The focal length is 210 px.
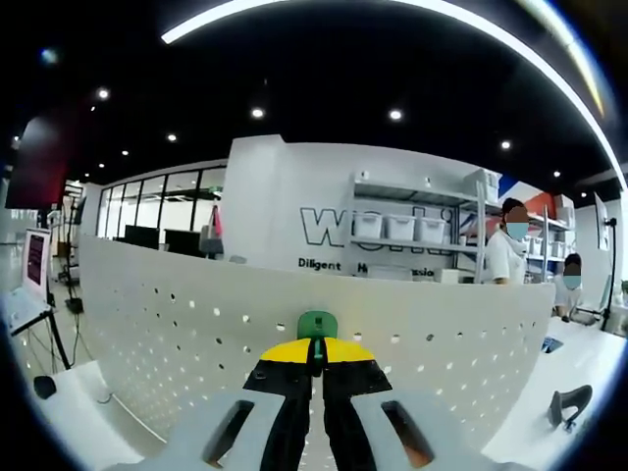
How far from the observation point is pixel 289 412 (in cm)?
4.8

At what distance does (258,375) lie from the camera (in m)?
0.066

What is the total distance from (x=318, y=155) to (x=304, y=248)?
1.243 m

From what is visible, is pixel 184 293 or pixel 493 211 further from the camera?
pixel 493 211

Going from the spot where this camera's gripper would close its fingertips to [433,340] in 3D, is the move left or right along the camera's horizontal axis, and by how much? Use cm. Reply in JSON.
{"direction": "right", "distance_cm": 6.9}

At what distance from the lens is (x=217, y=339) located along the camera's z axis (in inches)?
5.39

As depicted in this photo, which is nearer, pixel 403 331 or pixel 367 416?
pixel 367 416

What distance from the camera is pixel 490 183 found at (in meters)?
1.813

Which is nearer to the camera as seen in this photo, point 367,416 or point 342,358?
point 367,416

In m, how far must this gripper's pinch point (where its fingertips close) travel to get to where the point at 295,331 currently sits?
0.026

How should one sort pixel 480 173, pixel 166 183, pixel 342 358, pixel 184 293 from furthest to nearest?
pixel 166 183
pixel 480 173
pixel 184 293
pixel 342 358

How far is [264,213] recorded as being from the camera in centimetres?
243.3

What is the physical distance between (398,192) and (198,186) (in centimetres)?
340.0

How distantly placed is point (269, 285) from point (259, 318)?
26 mm

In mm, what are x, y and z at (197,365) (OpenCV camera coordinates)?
(-108, 111, 140)

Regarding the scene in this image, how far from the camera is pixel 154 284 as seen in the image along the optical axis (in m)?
0.147

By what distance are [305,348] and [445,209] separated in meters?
2.929

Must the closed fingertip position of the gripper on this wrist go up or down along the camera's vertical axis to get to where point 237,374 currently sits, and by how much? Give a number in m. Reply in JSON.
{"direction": "down", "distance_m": 0.051}

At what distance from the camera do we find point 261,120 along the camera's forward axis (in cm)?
252.5

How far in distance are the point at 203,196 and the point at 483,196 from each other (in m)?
4.246

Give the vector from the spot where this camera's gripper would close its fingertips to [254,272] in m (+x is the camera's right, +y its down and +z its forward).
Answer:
(-0.053, -0.036, 0.005)

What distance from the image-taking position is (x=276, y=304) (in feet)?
0.428

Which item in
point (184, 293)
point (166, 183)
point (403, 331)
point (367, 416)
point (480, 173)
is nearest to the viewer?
point (367, 416)

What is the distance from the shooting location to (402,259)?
2.397 m

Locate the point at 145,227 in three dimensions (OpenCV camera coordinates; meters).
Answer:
(-2.227, -0.204, 2.009)

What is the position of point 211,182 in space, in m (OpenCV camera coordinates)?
(-1.929, -1.111, 3.322)

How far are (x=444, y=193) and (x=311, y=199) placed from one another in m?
1.601
